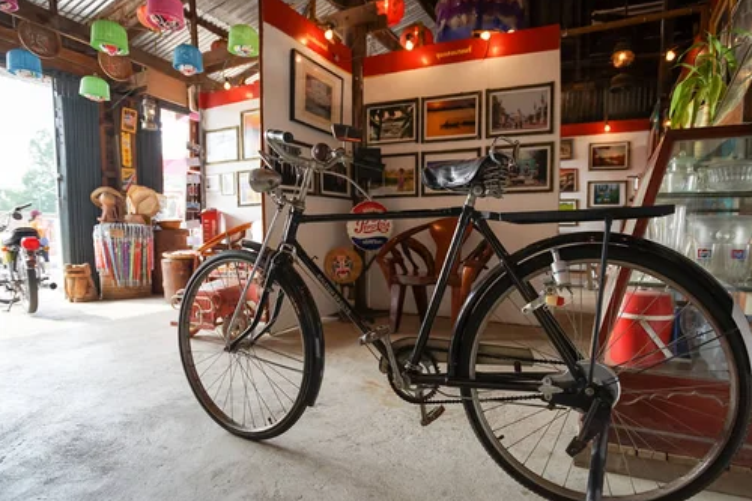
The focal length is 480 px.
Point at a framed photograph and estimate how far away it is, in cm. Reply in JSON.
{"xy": [315, 94], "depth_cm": 360.0}
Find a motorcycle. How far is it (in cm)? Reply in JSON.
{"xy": [12, 264], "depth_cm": 420.3}
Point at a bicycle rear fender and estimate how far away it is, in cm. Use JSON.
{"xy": [614, 241], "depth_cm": 124.2}
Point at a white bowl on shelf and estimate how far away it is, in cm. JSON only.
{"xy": [733, 175], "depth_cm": 161.3}
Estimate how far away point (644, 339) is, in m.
1.61
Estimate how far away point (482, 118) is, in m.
3.83
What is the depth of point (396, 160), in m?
4.12
